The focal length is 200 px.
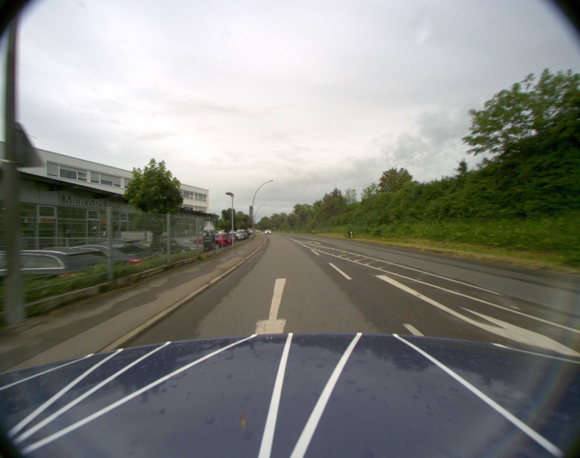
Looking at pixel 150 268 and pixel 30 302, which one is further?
pixel 150 268

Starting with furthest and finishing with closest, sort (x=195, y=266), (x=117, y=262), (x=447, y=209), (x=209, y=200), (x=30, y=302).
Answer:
(x=209, y=200), (x=447, y=209), (x=195, y=266), (x=117, y=262), (x=30, y=302)

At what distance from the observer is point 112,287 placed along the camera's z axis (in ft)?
17.2

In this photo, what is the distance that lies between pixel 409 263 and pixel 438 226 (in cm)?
785

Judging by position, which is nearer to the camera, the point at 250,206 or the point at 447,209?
the point at 447,209

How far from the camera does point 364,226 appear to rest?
2678 centimetres

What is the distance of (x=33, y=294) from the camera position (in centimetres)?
397

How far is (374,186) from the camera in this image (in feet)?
101

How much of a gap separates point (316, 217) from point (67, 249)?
52364mm

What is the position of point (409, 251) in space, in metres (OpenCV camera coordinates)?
(7.94, 1.38, 13.67)

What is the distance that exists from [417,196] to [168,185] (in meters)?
20.3

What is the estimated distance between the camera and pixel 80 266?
4.47 meters

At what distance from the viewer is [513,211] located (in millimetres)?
10651

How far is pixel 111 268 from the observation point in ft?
17.8

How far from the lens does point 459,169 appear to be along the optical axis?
15715 mm

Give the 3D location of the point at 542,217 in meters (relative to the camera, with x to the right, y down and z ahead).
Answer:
(11.70, -0.63, 9.48)

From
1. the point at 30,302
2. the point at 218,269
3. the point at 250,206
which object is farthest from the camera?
the point at 250,206

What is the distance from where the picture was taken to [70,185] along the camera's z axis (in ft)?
46.7

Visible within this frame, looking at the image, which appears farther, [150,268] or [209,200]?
[209,200]

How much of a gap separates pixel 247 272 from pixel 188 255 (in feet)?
12.1

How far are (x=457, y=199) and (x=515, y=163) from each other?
165 inches

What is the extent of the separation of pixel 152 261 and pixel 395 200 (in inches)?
901

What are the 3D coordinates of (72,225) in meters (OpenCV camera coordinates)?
(-4.62, -0.11, 4.30)
